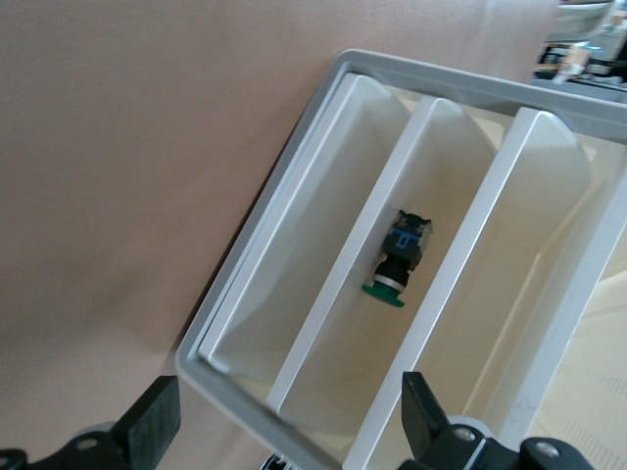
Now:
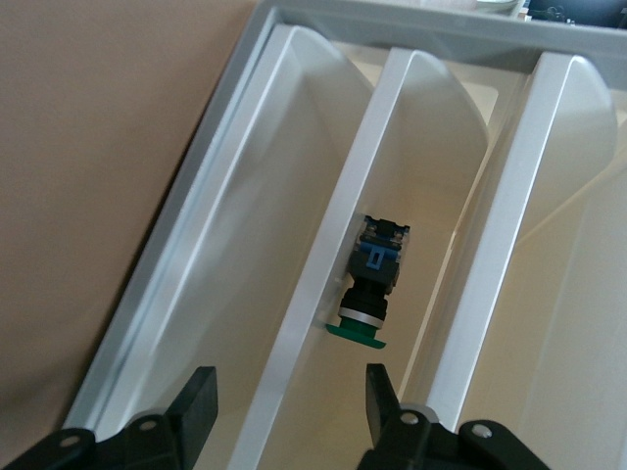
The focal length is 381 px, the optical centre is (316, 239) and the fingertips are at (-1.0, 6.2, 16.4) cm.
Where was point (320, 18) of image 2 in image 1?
[378, 71]
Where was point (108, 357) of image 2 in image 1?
[221, 283]
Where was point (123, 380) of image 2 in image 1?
[228, 298]
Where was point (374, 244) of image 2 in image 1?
[403, 231]
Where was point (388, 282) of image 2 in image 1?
[411, 259]
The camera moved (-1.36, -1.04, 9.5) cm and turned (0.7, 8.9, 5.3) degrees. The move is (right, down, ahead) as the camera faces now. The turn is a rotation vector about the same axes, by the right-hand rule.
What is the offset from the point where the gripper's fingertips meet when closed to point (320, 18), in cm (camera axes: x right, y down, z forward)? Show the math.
Match in image 1: (378, 71)
Lens distortion: small
With the camera's turn undone = (378, 71) rotated by (-0.7, -8.9, -5.3) degrees = (303, 76)
Shift in y = 76 - 18 = 58 px
Pixels from centre = 76 - 239 = -163 px
Depth = (focal length × move down - pixels from centre × move ahead) / shift = (381 × (-1.04) - (-163) × 9.5) / 58 = (-396.24 - (-1548.5)) / 58 = 1152.26 / 58 = 19.9 cm
Right of the camera = (x - centre x) × depth / focal length = (320 - 316) × 19.9 / 381 = 0.2 cm
Down from the camera = (y - centre y) × depth / focal length = (18 - 239) × 19.9 / 381 = -11.5 cm
Offset = (right, down, depth) - fingertips = (0.2, -11.5, 19.9) - (-1.0, 6.2, 16.4) = (1.2, -17.7, 3.5) cm
Is that point where the fingertips would close? no
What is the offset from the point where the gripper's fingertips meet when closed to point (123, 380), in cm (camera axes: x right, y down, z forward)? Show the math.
Match in image 1: (228, 298)
Lens distortion: small
With the camera's turn undone = (228, 298) rotated by (-0.7, -8.9, -5.3) degrees = (169, 317)
Shift in y = 317 - 380 = -63 px
Pixels from centre = 317 - 239 = 78 px
Depth = (focal length × move down - pixels from centre × move ahead) / shift = (381 × (-1.04) - 78 × 9.5) / (-63) = (-396.24 - 741) / (-63) = -1137.24 / (-63) = 18.1 cm
Right of the camera ≈ -9.3 cm
Down from the camera ≈ 6.8 cm
Offset = (right, down, depth) - fingertips = (-9.3, 6.8, 18.1) - (-1.0, 6.2, 16.4) = (-8.3, 0.6, 1.7) cm
Is that point where the fingertips would close? no
